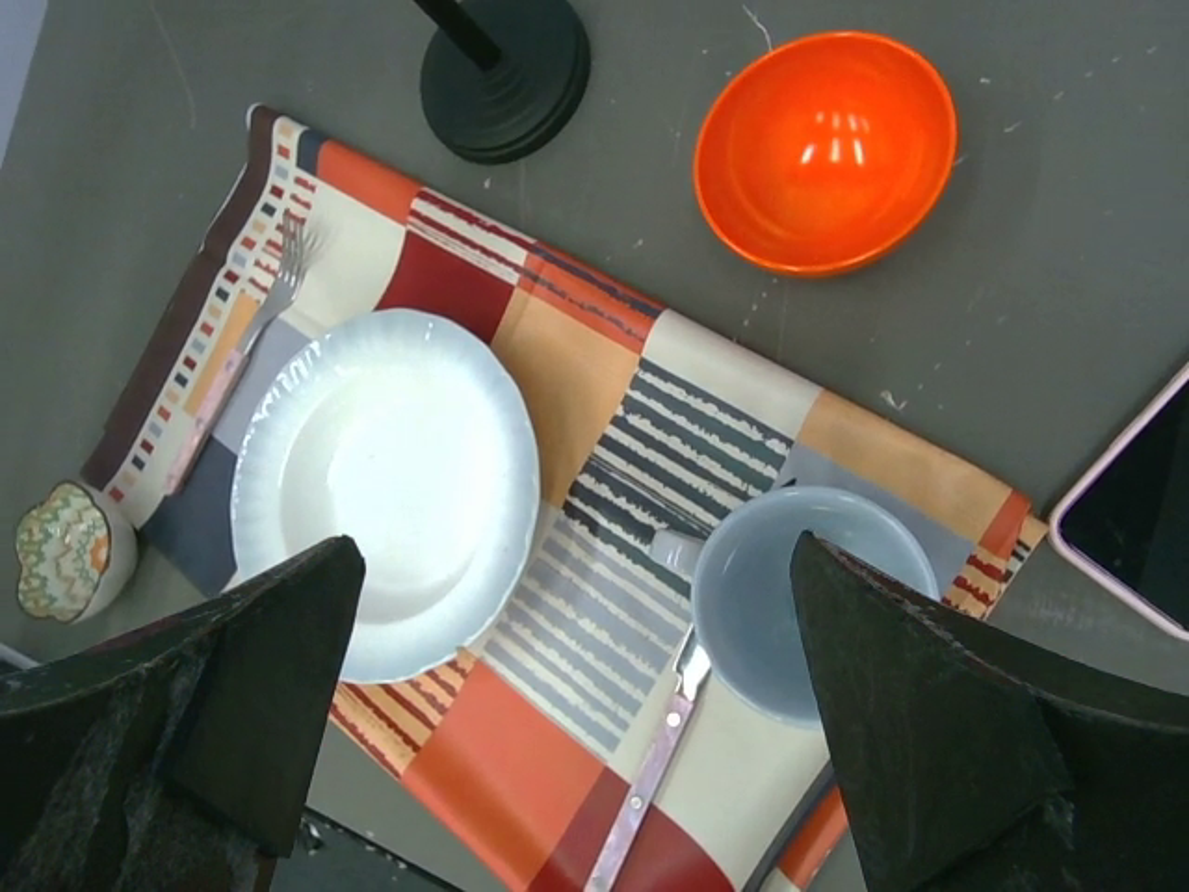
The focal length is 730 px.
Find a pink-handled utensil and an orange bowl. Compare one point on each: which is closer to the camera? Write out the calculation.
Pink-handled utensil: at (290, 270), depth ≈ 50.1 cm
Orange bowl: at (823, 158), depth ≈ 34.6 cm
Compare the depths: 34.6 < 50.1
Answer: orange bowl
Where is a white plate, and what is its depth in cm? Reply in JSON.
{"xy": [391, 437], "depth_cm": 43.9}
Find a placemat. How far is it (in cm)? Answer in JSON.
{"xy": [666, 426], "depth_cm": 38.5}
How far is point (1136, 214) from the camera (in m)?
0.323
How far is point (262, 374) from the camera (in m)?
0.500
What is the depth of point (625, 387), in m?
0.394
